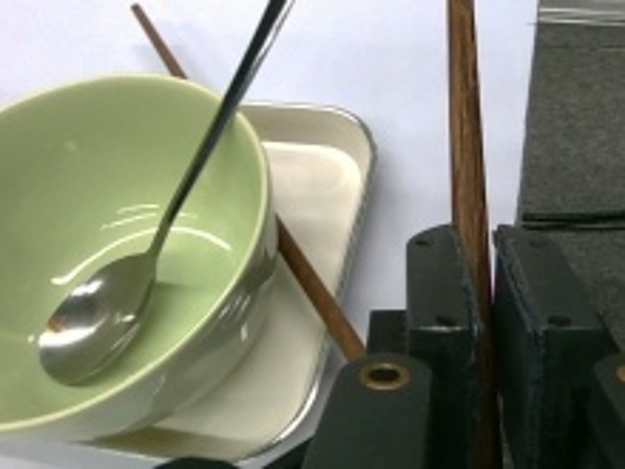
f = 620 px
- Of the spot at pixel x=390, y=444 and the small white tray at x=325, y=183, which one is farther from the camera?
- The small white tray at x=325, y=183.
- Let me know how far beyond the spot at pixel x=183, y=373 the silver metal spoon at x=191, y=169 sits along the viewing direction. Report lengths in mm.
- About 39 mm.
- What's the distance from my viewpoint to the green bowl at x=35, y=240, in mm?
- About 241 mm.
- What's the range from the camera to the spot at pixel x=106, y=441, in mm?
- About 205 mm.
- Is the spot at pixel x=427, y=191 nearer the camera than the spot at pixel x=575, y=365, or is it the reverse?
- The spot at pixel x=575, y=365.
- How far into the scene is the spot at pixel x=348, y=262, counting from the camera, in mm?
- About 224 mm.
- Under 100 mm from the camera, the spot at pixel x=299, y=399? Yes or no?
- No.
